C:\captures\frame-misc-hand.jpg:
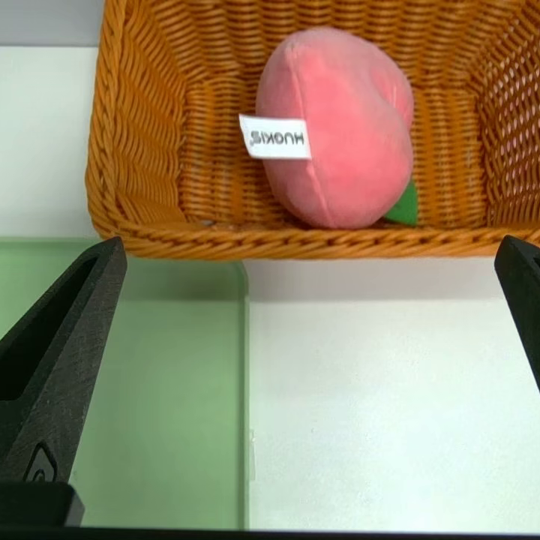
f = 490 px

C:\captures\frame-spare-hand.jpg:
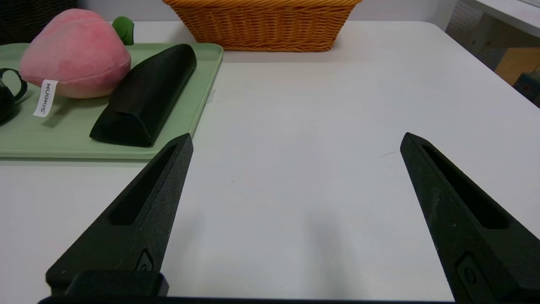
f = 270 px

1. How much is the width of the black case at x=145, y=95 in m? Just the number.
0.067
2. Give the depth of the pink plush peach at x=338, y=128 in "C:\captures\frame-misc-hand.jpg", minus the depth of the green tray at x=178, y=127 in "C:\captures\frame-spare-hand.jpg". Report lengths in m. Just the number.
-0.049
